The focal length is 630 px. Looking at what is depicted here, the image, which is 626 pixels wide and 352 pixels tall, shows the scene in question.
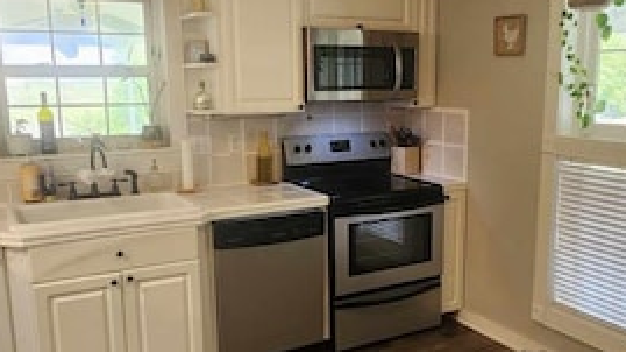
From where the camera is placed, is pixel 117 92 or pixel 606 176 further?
pixel 117 92

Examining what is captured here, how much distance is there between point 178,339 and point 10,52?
161 cm

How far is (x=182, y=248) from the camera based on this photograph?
9.75 ft

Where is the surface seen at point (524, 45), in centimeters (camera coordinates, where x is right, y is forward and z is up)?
(109, 322, 66)

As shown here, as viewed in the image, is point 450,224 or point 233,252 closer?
point 233,252

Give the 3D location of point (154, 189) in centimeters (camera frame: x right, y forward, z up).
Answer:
(-85, 349, -8)

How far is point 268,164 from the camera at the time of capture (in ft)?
12.1

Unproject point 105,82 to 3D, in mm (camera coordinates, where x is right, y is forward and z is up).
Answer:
(-1086, 3432, 483)

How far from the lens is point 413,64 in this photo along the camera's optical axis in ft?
12.2

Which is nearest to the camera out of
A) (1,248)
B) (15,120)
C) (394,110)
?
(1,248)

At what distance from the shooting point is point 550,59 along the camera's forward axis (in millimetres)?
3068

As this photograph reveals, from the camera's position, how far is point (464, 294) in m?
3.82

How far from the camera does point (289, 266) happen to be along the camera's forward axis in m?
3.23

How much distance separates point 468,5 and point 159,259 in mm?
2198

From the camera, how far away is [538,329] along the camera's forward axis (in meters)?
3.29

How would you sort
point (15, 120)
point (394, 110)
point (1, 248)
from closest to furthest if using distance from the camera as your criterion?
point (1, 248) → point (15, 120) → point (394, 110)

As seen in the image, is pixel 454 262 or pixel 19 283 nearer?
pixel 19 283

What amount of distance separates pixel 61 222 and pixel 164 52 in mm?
1183

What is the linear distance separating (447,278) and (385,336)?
56 cm

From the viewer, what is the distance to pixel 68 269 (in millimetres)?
2735

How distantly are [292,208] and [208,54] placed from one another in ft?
3.01

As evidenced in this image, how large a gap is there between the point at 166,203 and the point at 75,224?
552mm

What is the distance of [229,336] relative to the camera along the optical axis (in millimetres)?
3151
